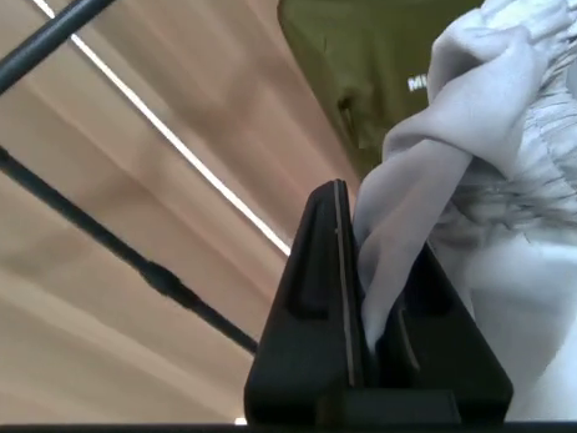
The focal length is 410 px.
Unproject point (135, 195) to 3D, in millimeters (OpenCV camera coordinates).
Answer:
(-278, -39, 764)

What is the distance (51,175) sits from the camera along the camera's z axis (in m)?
0.708

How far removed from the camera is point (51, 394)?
0.939 m

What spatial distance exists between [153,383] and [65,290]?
348 mm

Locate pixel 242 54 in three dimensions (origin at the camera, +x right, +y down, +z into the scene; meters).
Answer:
(-0.076, -0.273, 0.687)

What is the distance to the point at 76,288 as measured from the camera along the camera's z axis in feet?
2.710

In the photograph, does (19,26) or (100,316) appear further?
(100,316)

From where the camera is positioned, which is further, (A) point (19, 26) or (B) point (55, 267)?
(B) point (55, 267)

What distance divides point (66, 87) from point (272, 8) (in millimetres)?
344

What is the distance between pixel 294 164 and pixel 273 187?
0.065m

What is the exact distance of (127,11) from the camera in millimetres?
614

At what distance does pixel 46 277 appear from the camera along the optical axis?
0.794 meters

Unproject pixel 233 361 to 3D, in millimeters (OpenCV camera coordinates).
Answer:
(-138, 373, 1055)

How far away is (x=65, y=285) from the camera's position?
0.814 meters

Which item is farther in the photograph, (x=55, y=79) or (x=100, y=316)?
(x=100, y=316)

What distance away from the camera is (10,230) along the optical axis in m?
0.731

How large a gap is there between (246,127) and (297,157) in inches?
4.72

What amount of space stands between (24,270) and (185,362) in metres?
0.421

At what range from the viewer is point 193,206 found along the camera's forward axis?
31.76 inches

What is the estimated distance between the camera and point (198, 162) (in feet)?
2.512

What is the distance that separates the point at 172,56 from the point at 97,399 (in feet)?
2.658
